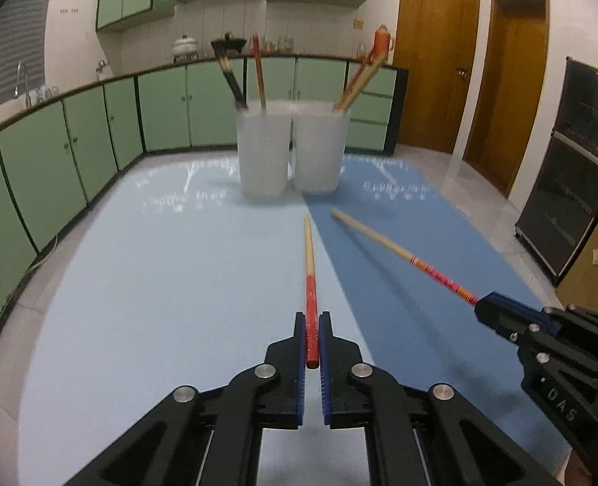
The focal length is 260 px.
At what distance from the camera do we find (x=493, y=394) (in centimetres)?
14.5

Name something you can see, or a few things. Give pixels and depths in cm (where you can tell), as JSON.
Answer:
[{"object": "light-blue mat", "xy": [162, 260], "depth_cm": 25.5}, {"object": "red-and-tan wooden chopstick", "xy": [310, 269]}]

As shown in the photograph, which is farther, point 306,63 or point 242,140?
point 306,63

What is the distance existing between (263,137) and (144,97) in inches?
82.59

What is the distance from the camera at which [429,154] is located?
7.516 ft

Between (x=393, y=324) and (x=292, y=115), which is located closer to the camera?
(x=393, y=324)

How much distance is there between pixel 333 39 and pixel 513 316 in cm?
252.2

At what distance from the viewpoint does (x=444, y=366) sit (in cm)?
17.2

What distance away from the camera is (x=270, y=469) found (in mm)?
115

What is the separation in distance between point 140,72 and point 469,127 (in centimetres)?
312.8

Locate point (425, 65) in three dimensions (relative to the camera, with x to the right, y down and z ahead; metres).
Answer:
(1.194, -1.742, 1.891)

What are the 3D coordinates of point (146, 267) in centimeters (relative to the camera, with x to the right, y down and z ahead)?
(-16.3, 2.4, 24.6)

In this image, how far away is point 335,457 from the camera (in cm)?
12.3

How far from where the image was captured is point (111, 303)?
204 millimetres

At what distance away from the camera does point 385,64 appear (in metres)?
1.518

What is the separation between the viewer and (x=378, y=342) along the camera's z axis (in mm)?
194

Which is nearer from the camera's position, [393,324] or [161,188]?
[393,324]

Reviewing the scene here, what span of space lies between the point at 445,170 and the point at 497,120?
91.7cm
